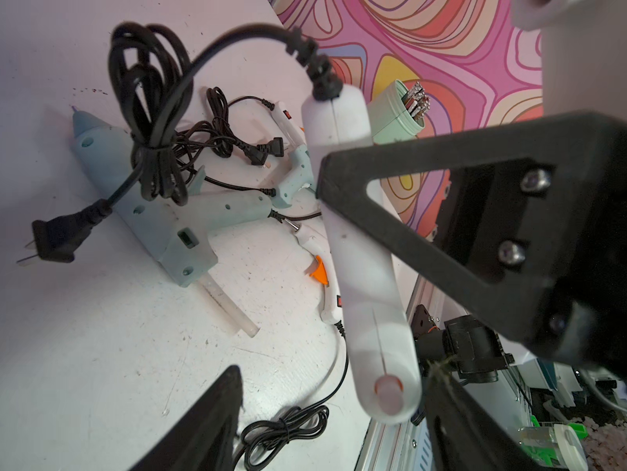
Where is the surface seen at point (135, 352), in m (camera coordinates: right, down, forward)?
(-0.139, 0.086, 0.220)

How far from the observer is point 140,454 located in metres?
0.20

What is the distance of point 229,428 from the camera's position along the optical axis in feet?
0.28

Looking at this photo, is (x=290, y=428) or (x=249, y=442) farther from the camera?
(x=290, y=428)

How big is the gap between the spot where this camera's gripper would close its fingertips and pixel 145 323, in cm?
20.0

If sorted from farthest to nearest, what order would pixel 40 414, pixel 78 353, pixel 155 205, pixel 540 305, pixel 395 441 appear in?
pixel 395 441 > pixel 155 205 > pixel 78 353 > pixel 40 414 > pixel 540 305

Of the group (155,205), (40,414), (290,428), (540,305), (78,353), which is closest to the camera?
(540,305)

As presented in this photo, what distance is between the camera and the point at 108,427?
0.20 m

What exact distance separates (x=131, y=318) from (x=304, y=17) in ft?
2.31

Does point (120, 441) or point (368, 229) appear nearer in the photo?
point (368, 229)

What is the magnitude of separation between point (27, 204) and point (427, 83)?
0.64 metres

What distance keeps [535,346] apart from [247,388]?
25.0cm

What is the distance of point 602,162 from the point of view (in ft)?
0.22

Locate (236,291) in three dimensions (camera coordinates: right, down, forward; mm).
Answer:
(-81, 57, 293)

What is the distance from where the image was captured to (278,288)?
329mm

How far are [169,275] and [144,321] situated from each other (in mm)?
41

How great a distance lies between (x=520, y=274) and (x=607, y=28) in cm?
8.4

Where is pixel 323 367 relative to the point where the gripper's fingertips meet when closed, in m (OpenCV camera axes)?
(0.006, 0.104, 0.234)

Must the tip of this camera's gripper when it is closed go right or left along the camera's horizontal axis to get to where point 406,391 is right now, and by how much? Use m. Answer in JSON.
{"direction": "right", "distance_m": 0.022}

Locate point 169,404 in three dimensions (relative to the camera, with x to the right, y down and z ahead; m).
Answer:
(-0.114, 0.126, 0.221)

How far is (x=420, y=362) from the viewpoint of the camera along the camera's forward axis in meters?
0.43

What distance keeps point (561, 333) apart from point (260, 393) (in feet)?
0.86

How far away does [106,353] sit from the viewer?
0.21 m

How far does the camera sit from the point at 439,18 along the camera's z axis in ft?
1.63

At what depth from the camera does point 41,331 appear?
0.19 metres

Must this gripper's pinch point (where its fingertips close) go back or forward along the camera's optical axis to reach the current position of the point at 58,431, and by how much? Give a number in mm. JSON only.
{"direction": "forward", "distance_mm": 85}
